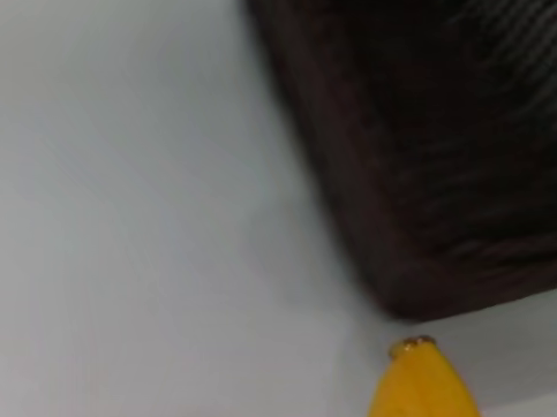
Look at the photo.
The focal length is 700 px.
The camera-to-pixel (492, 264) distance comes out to 11.6 in.
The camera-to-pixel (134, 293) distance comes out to 13.1 in.
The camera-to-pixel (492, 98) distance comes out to 17.0 in.
